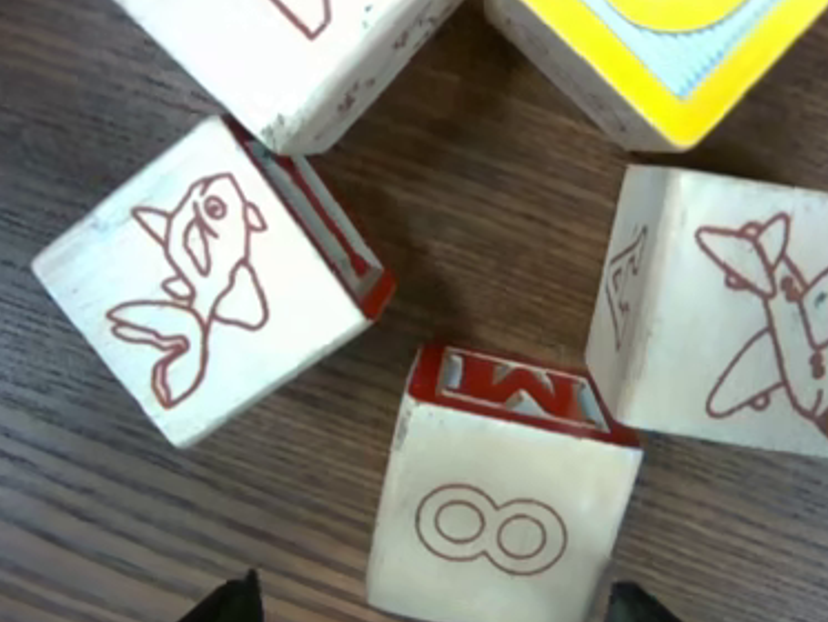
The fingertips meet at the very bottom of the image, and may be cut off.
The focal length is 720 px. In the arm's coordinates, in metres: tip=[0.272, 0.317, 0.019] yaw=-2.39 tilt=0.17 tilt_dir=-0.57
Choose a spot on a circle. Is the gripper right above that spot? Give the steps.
Circle: pixel (453, 523)
Going straight down, the gripper lands at: (431, 616)
Offset right in the image ~ 0.002 m
Offset up in the image ~ 0.014 m
Image right, in the arm's axes = (cos(yaw), sin(yaw)) = (cos(-2.39), sin(-2.39)) = (-0.731, -0.683)
Image up, in the arm's axes = (-sin(yaw), cos(yaw)) = (0.683, -0.731)
Move = offset right * image right + offset up * image up = 0.002 * (-0.731, -0.683) + 0.014 * (0.683, -0.731) = (0.008, -0.012) m
New position = tip + move = (0.272, 0.317) + (0.008, -0.012) = (0.280, 0.305) m
Length of the move = sqrt(0.008**2 + (-0.012)**2) = 0.014 m
Lined up (within 0.02 m)? 0.014 < 0.02, so yes
